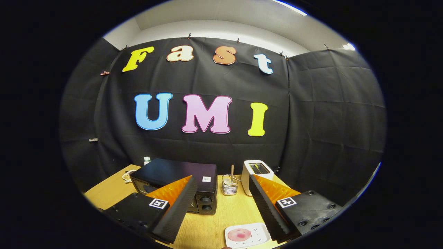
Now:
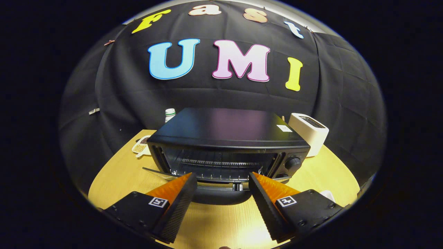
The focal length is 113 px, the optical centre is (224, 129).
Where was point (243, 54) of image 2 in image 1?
[207, 108]
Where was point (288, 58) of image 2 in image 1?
[251, 104]
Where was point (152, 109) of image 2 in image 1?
[137, 150]
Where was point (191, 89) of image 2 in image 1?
[166, 140]
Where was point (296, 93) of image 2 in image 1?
[260, 137]
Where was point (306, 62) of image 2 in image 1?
[272, 103]
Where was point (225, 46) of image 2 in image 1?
[192, 102]
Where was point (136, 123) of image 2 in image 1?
[126, 158]
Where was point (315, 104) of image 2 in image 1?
[285, 143]
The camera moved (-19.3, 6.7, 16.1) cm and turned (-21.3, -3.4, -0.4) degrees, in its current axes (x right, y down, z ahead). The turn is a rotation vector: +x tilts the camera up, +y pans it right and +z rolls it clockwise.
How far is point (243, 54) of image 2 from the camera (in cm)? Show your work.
Match in image 1: (207, 108)
Lens distortion: too large to triangulate
Estimated depth ≈ 54.1 cm
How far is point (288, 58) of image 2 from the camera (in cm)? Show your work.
Match in image 1: (251, 104)
Lens distortion: too large to triangulate
Estimated depth ≈ 56.8 cm
